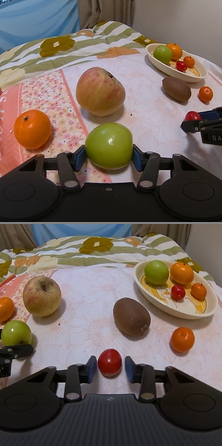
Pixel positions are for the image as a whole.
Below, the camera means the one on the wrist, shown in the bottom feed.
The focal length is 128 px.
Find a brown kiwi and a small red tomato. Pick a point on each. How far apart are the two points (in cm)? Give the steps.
Brown kiwi: at (131, 316), depth ~ 17.1 cm
Small red tomato: at (110, 361), depth ~ 14.3 cm
Difference across the image ~ 6.2 cm
Depth difference = 17.1 - 14.3 = 2.8 cm
Distance = sqrt(difference across the image**2 + depth difference**2) = sqrt(6.2**2 + 2.8**2) = 6.8 cm
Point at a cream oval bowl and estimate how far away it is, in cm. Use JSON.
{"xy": [192, 314], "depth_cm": 16.9}
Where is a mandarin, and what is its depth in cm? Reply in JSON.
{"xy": [182, 339], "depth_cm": 15.5}
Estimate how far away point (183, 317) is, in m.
0.186
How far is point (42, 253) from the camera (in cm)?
79.4
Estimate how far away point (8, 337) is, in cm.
14.1
